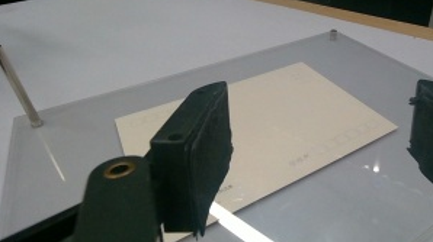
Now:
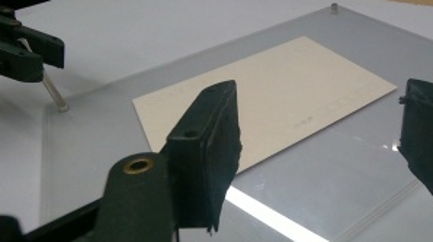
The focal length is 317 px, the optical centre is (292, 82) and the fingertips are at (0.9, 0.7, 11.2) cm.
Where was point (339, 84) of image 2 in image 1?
[337, 119]
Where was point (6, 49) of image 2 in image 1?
out of view
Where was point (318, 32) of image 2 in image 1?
[316, 59]
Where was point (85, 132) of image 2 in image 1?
[58, 153]
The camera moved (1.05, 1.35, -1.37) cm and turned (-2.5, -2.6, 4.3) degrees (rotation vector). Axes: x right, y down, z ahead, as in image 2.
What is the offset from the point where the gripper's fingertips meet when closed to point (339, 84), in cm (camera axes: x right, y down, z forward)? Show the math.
Match in image 1: (337, 119)
Lens distortion: small
Corrected for the turn = (337, 119) rotated by (2.5, 2.6, -4.3) degrees = (354, 101)
Disparity in y = 101 - 84 = 17 px
Pixels from centre = 101 - 82 = 19 px
Depth = (focal length × move down - pixels from centre × move ahead) / disparity = (317 × 1.35 - 19 × (-1.37)) / 17 = (427.95 - (-26.03)) / 17 = 453.98 / 17 = 26.7 cm
Right of the camera = (x - centre x) × depth / focal length = (339 - 292) × 26.7 / 317 = 4.0 cm
Down from the camera = (y - centre y) × depth / focal length = (84 - 82) × 26.7 / 317 = 0.2 cm
Offset = (right, down, depth) - fingertips = (4.0, 0.2, 26.7) - (0.9, 0.7, 11.2) = (3.1, -0.5, 15.5) cm
Is that point where the fingertips would close? no
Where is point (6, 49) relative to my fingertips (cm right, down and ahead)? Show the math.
Match in image 1: out of view, so can't triangulate
Estimated depth ≈ 22.7 cm
Right of the camera ≈ -20.7 cm
Down from the camera ≈ -2.4 cm
Offset = (right, down, depth) - fingertips = (-20.7, -2.4, 22.7) - (0.9, 0.7, 11.2) = (-21.6, -3.1, 11.5) cm
Is that point where the fingertips would close? no
